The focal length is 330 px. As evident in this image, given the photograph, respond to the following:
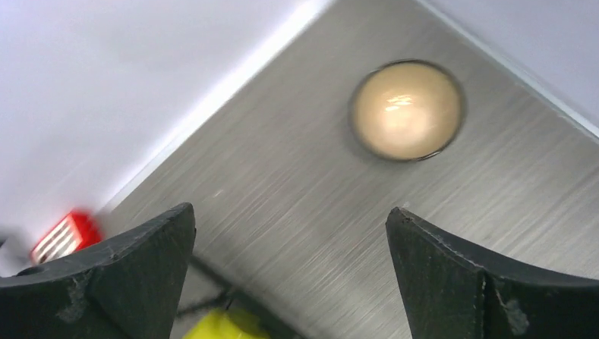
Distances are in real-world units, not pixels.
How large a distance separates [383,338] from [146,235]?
372 millimetres

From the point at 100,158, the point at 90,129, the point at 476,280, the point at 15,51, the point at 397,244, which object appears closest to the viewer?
the point at 476,280

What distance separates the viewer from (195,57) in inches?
17.60

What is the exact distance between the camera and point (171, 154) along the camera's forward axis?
53.1 cm

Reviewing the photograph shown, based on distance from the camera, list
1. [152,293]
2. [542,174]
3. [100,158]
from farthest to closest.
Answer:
[100,158]
[542,174]
[152,293]

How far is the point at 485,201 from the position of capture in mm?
393

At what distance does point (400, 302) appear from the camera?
394mm

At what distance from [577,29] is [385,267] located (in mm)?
319

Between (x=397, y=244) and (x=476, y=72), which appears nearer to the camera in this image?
(x=397, y=244)

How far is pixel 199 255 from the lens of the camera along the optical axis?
477mm

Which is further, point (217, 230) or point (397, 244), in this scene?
point (217, 230)

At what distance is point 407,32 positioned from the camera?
46.6 cm

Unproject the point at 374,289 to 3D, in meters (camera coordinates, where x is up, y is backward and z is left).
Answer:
(-0.149, -0.405, -0.093)

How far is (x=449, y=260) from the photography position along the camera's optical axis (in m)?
0.088

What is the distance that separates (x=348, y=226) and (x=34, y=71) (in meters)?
0.391

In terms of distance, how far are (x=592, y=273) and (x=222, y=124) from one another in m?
0.502

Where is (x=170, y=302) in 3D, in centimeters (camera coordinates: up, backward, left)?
(-4.9, -11.8, 4.7)

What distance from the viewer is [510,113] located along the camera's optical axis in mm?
406

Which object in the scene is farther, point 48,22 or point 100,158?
point 100,158

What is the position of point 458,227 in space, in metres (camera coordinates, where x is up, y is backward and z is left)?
(-0.070, -0.395, -0.191)

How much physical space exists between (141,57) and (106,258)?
0.376 metres

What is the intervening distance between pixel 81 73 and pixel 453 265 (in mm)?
419

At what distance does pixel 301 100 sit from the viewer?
489 millimetres
